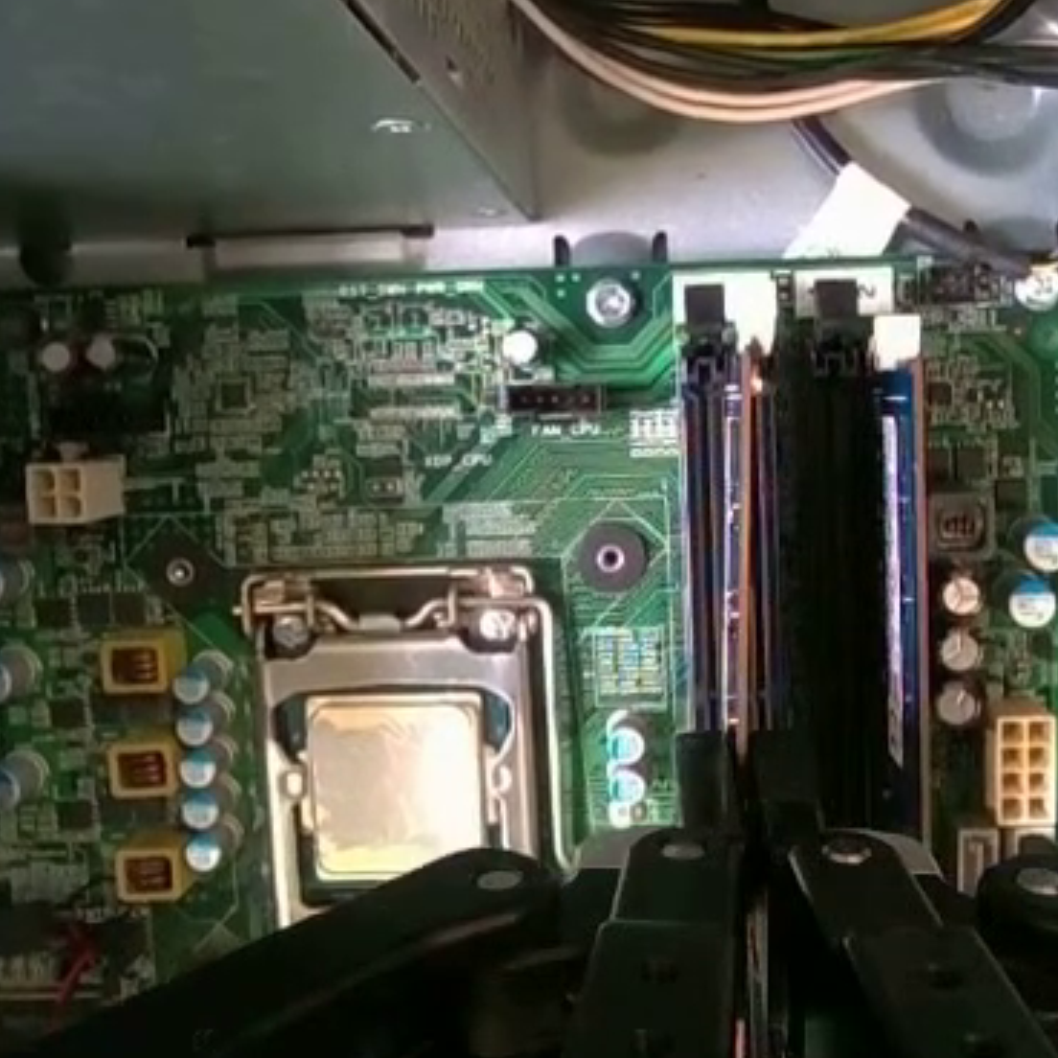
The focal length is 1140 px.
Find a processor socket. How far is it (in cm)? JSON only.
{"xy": [406, 714], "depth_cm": 19.3}
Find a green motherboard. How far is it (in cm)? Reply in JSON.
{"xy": [61, 533], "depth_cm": 19.7}
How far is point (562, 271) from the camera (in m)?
0.193
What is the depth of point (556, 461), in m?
0.194
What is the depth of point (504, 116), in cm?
16.5
